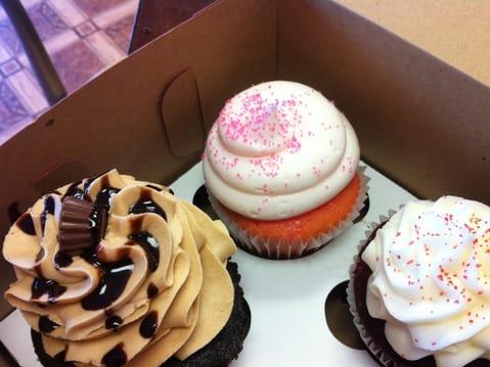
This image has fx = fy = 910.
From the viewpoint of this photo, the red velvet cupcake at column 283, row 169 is 35.4 cm away.
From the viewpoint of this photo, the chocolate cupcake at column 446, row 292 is 32.3 cm away.
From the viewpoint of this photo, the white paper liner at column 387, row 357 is 34.9 cm away.
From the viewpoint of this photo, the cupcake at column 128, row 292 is 31.6 cm away.
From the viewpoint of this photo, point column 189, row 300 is 32.8 cm away.
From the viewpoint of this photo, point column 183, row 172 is 42.7 cm away.
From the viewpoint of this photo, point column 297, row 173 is 35.4 cm away.
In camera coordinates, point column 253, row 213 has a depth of 36.2 cm.
